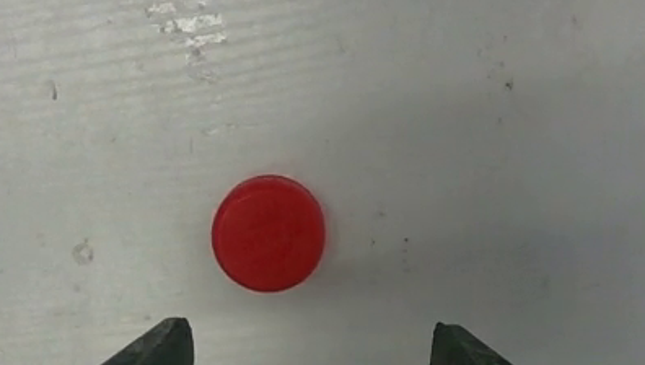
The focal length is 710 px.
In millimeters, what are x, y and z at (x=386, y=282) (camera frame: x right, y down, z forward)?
(19, 30, 207)

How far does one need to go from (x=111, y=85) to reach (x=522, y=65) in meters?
0.114

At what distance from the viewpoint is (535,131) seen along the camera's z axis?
7.96 inches

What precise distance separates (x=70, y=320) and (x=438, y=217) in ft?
0.368

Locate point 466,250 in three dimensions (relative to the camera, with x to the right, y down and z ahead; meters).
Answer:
(0.042, 0.020, 0.206)

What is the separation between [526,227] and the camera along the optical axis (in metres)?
0.205

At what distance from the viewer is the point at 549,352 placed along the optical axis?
0.688ft

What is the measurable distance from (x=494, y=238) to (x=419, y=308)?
30 mm

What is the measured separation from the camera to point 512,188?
20.4 cm

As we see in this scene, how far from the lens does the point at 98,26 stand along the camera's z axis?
0.197m

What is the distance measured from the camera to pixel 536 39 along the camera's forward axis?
7.84 inches

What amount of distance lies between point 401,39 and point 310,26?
0.025 meters

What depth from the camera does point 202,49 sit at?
198 mm

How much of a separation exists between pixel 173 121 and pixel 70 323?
67 mm

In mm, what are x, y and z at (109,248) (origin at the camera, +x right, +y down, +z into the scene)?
(-61, 19, 204)

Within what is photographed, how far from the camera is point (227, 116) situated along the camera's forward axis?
0.657ft

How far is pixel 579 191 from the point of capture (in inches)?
8.04
